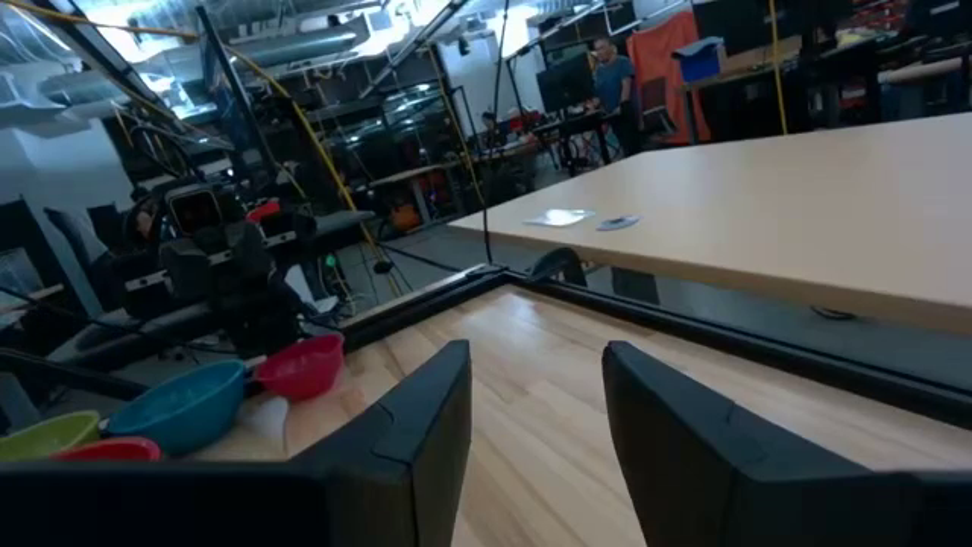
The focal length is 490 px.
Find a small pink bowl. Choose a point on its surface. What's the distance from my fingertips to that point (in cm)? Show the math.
Where the fingertips would meet: at (535, 359), depth ≈ 10.9 cm
Small pink bowl: at (301, 365), depth ≈ 65.5 cm
Ahead = object depth − fingertip depth = 65.5 − 10.9 = 54.6 cm
Right of the fingertips ≈ -25.9 cm
Down from the fingertips ≈ 10.1 cm
Total distance = √(ahead² + right² + down²) = √(54.6² + (-25.9)² + 10.1²) = 61.3 cm
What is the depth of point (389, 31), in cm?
501.4
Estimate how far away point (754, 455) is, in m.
0.061
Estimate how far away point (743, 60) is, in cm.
253.9
